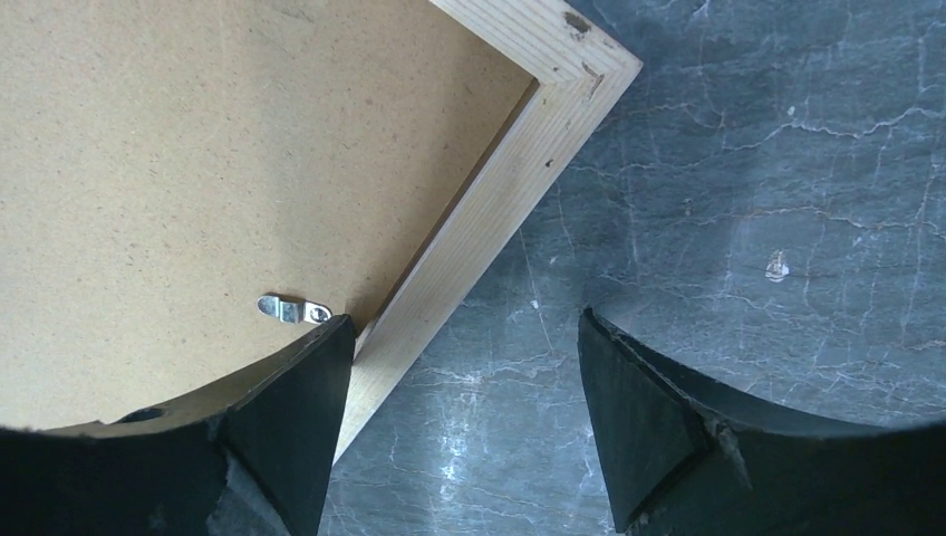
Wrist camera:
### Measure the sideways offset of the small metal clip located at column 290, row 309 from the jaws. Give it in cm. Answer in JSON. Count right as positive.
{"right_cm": -5.4}

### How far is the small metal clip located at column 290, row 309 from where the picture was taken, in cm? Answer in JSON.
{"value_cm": 15.0}

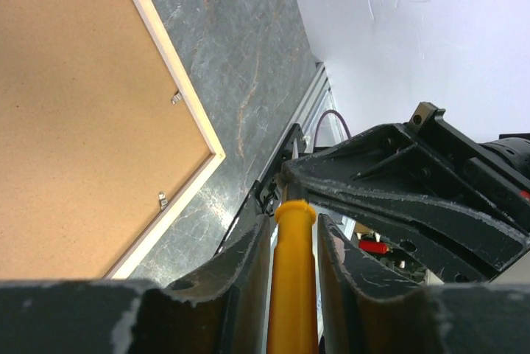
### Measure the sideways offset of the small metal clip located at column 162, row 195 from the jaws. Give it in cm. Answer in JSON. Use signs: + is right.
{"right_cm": -15.5}

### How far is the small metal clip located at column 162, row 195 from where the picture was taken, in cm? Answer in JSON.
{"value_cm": 37.4}

